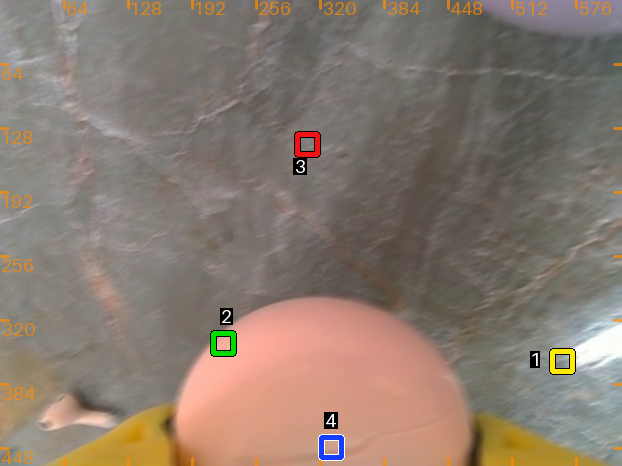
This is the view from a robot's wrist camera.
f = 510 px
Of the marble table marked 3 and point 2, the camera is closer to point 2.
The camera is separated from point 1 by 10.1 centimeters.
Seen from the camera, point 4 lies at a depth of 6.9 centimeters.
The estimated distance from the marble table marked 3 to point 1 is 6.9 centimeters.
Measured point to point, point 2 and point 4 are 2.3 centimeters apart.
